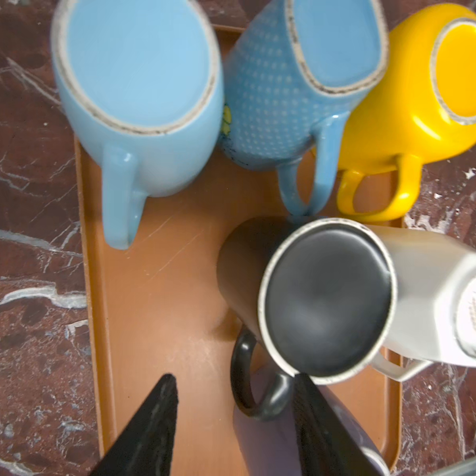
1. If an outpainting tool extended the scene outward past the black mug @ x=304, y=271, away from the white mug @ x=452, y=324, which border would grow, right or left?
Left
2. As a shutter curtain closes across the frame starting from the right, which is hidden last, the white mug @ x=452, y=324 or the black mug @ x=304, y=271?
The black mug
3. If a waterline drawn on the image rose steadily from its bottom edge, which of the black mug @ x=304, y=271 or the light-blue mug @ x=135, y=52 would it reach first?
The black mug
